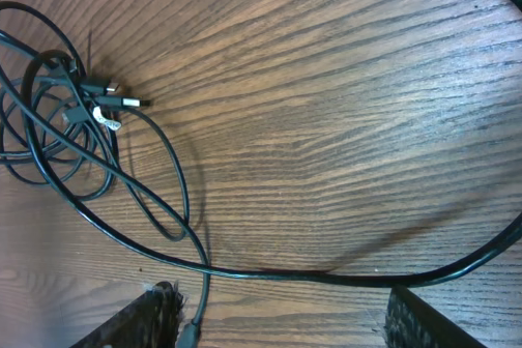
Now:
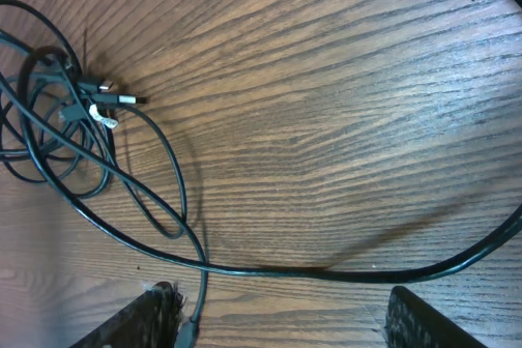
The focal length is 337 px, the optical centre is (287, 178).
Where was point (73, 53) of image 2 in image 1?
[77, 56]
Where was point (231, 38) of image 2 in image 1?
[235, 43]
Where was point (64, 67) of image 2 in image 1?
[68, 71]
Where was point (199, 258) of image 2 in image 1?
[201, 260]
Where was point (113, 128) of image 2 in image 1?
[116, 131]
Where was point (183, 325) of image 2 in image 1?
[185, 327]
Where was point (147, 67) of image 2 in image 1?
[151, 71]
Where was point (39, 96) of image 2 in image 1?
[43, 98]
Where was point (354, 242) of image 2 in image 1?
[357, 246]
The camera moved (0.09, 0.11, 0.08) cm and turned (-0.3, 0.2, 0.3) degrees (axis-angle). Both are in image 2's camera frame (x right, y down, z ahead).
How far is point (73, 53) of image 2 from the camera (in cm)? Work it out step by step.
In image 1: (77, 56)
Lens distortion: small
With the camera's turn undone = (77, 56) rotated by (0.3, -0.2, -0.3) degrees = (74, 55)
Disparity in y = 55 - 53 = 2 px, too small to triangulate
Estimated depth ~ 26.3 cm
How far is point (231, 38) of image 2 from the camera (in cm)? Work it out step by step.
In image 1: (235, 43)
Lens distortion: small
With the camera's turn undone = (235, 43) rotated by (0.3, -0.2, -0.3) degrees = (233, 41)
Disparity in y = 41 - 38 = 3 px, too small to triangulate
Estimated depth ~ 18.1 cm
